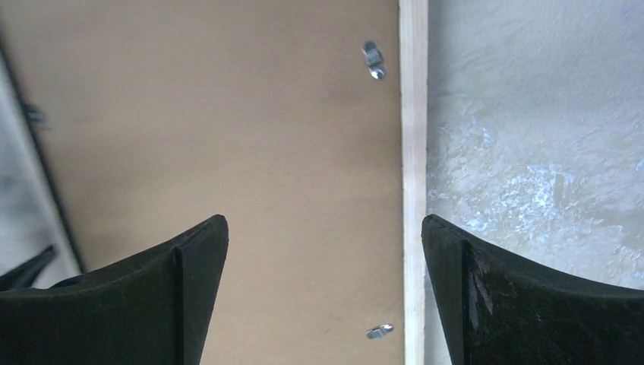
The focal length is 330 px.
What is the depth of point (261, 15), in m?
0.213
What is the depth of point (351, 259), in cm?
25.7
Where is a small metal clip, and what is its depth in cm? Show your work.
Position in the image: (370, 49)
Opposite edges: (368, 41), (381, 80)
Span in pixels = √((381 - 368)² + (80 - 41)²) = 41 px
Physical span ≈ 2.5 cm
Distance from the camera = focal length · physical span / span in pixels = 330 · 2.5 / 41 = 20.1 cm
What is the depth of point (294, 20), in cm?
20.9
